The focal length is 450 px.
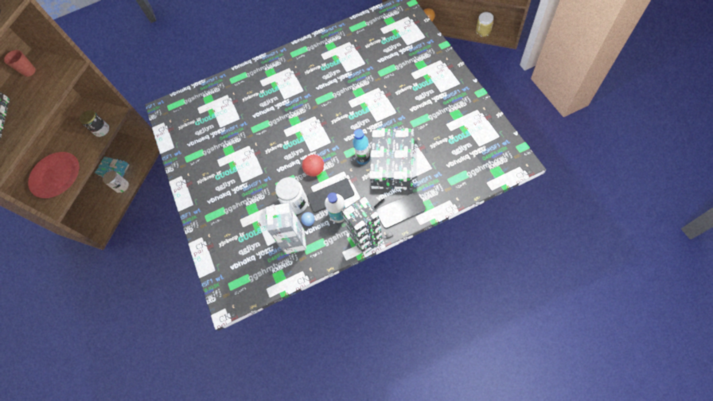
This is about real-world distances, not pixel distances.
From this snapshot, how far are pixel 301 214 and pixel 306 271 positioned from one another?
196 millimetres

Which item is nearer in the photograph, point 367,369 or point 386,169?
point 386,169

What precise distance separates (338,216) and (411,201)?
0.792 ft

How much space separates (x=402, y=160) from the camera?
1.43 m

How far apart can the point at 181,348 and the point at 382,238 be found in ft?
3.80

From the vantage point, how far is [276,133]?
5.335 ft

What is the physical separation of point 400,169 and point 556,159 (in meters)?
1.11

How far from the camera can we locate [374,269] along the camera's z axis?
2.03 meters

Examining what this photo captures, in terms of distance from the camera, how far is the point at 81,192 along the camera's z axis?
234.5 cm

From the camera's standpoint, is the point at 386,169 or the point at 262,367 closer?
the point at 386,169

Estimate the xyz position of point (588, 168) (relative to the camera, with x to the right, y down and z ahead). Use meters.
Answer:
(1.094, -0.152, 2.126)

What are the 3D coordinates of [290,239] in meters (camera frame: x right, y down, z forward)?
(-0.195, 0.116, 1.326)

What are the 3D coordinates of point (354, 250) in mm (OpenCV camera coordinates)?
(-6, 155, 1409)

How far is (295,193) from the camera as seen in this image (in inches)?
54.38

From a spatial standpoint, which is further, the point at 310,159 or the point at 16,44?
the point at 16,44

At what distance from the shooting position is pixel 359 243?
1.30 m

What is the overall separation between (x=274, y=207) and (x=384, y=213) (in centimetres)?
36.7

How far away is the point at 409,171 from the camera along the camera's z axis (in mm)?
1413

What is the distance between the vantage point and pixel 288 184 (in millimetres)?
1397

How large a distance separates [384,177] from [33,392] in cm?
182.4

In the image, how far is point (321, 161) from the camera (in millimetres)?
1492
